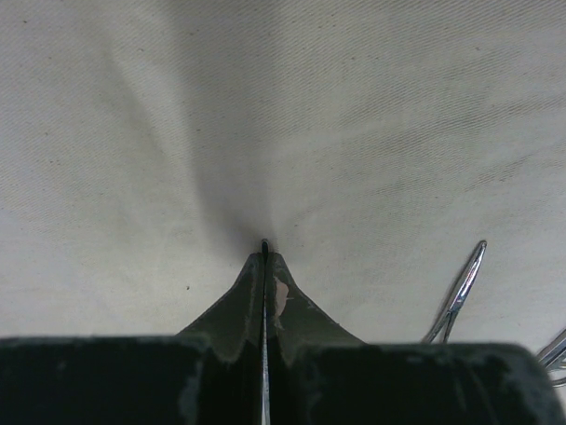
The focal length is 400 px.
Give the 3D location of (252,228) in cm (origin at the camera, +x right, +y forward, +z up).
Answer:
(-1.1, 14.4, -0.6)

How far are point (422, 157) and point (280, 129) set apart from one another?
0.144 feet

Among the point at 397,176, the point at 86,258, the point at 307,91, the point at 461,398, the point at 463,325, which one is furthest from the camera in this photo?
the point at 463,325

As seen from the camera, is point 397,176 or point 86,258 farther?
point 86,258

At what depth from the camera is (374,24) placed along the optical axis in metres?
0.10

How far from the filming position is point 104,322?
0.19m

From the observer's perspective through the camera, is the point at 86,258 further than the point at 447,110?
Yes

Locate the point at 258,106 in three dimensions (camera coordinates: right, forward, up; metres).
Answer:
(-0.007, 0.110, 0.029)

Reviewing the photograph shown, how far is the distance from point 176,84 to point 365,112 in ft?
0.17

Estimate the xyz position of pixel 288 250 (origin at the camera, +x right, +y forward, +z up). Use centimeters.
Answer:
(0.2, 15.3, -1.4)

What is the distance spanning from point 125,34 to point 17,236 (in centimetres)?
9.4

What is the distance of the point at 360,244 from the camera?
151 millimetres

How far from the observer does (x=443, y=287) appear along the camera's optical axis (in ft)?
0.56

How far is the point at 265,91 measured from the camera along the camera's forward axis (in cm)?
10.7

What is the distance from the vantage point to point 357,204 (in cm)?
13.6

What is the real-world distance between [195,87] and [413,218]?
3.33 inches

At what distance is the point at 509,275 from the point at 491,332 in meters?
0.05

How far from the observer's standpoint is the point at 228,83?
0.10 m

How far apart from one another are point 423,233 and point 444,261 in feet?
0.07

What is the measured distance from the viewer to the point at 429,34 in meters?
0.10

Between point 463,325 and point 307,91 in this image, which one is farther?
point 463,325

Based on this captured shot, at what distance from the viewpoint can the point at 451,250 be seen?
0.15 meters

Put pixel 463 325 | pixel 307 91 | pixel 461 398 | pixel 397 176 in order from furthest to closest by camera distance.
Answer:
pixel 463 325, pixel 397 176, pixel 307 91, pixel 461 398
